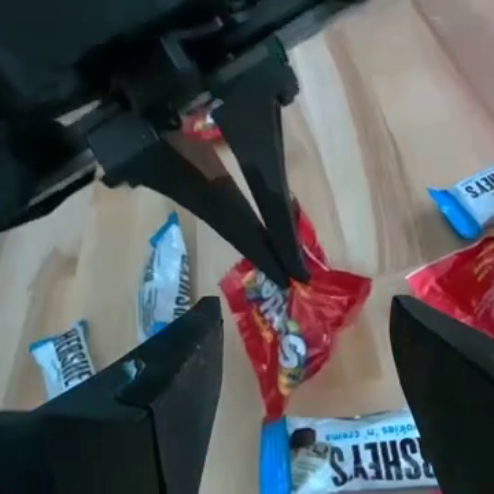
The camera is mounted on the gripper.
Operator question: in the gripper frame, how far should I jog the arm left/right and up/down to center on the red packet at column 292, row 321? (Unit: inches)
left by 0.2, then down by 1.4
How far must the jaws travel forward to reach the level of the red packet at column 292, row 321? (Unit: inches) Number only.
2.3
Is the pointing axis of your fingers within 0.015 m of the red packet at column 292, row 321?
no
